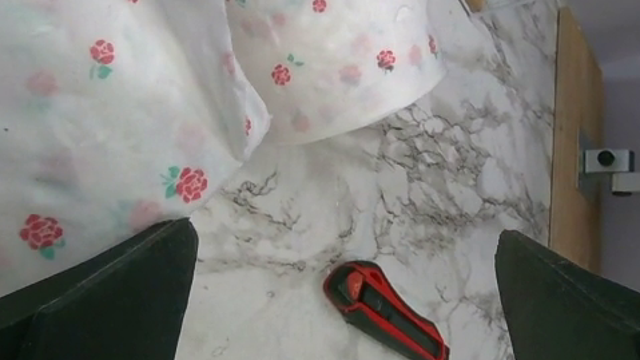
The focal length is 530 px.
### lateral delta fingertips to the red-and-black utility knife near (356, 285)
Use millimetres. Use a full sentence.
To be in line with the red-and-black utility knife, the fingertips should slide 3 mm right.

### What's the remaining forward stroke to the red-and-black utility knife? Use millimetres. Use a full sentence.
Moving straight along its axis, the tool tip reaches the level of the red-and-black utility knife after 82 mm.

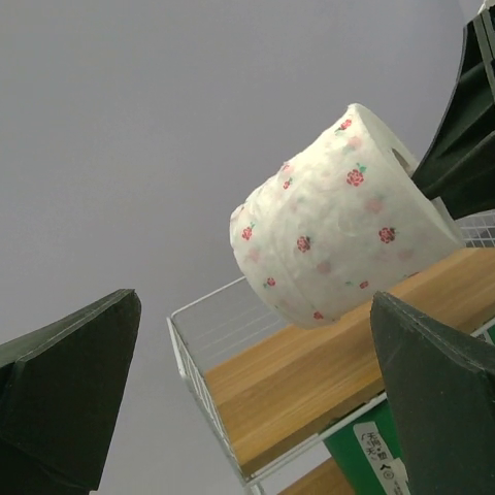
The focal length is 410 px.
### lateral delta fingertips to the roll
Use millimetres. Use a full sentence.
To be in line with the roll, the fingertips should slide 48 mm right.

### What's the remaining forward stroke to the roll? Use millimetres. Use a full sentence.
Moving straight along its axis, the tool tip reaches the level of the roll after 76 mm.

